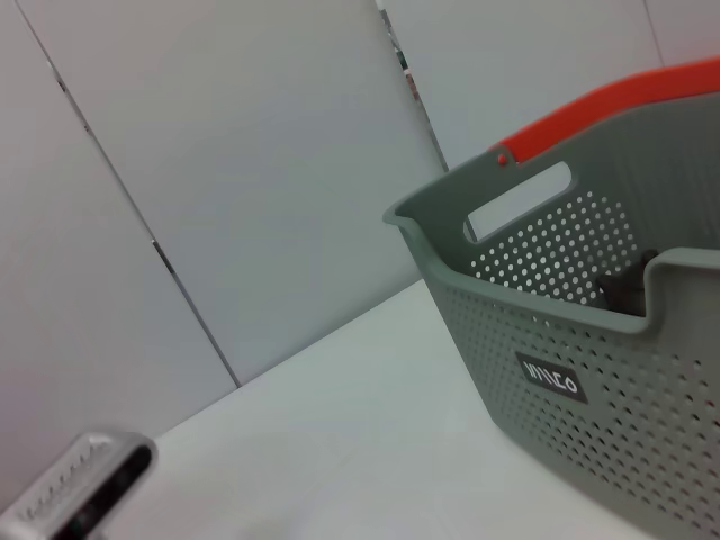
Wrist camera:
Find the real distance, not the image one, between the spot at pixel (671, 218) and the spot at pixel (500, 235). Give it in millimetres.

About 149 mm

Find the real distance, not the image one, between the spot at pixel (29, 71) and the spot at pixel (254, 165). Give it in millimetres.

About 264 mm

Find the real distance, not the image one, between the spot at pixel (44, 280) and the spot at pixel (179, 33). Give it in millimetres.

About 325 mm

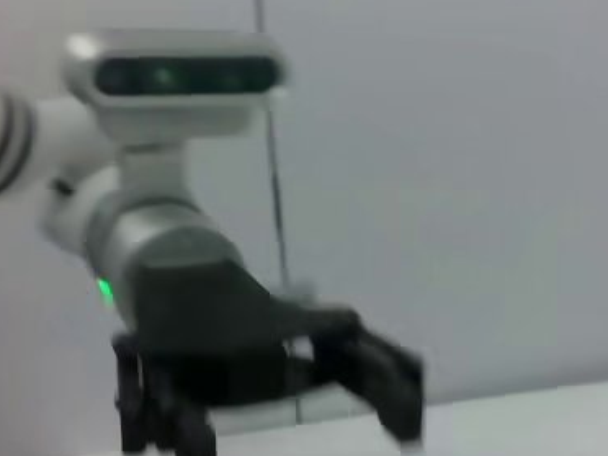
Find the real distance, not the image one, between the spot at pixel (358, 108) and the spot at pixel (46, 10). Give it in millimetres.

About 252 mm

Find the real distance, not the image one, between the spot at pixel (574, 232) and the spot at pixel (278, 206). Give it in millimetres.

About 259 mm

Find the real distance, not the image one, between the spot at pixel (350, 193) and the spot at pixel (499, 311). Give it in millimetres.

About 168 mm

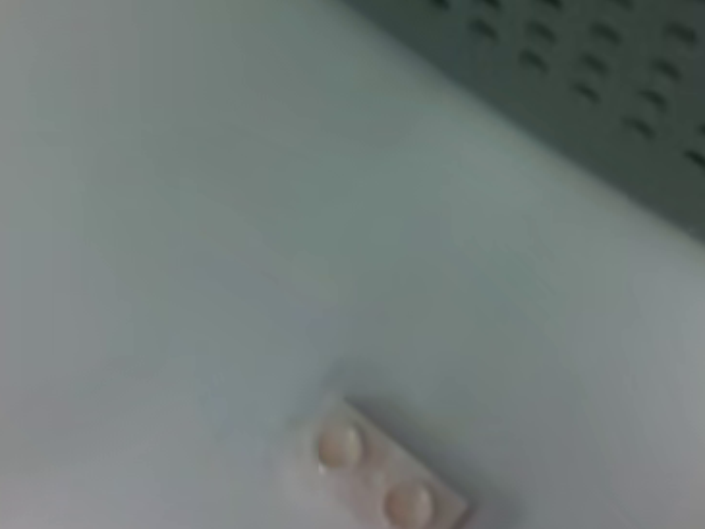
Find the real distance, not the image one, between the spot at pixel (80, 37) and the spot at pixel (369, 58). Give it in millimetres.

About 63 mm

Find the real distance, not the image one, between the spot at pixel (466, 232) and the spot at pixel (673, 520). Give it in millimetres.

About 65 mm

Find the real distance, not the image one, between the spot at pixel (547, 483) and the spot at pixel (333, 284). Give it in millimetres.

About 55 mm

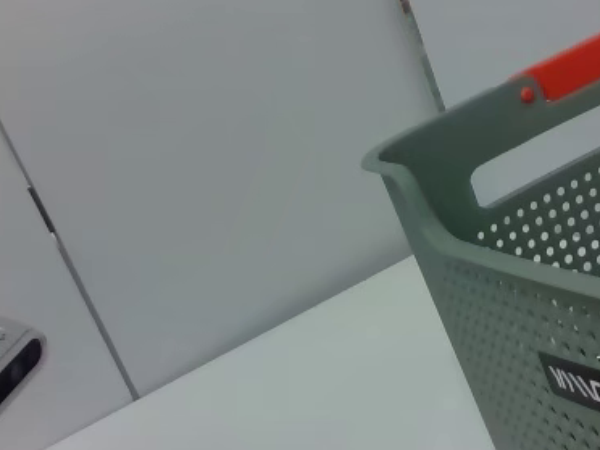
Find the real distance, not the image one, between the spot at pixel (21, 366) and the spot at pixel (568, 89). Give it in millimetres.

About 349 mm

Find the real distance, not the image one, between the spot at pixel (25, 33) and the spot at pixel (460, 170). Give it in millimetres.

About 436 mm

Find the real distance, not the image one, between the spot at pixel (486, 54) and the spot at pixel (223, 71). Give it in millimetres.

About 236 mm

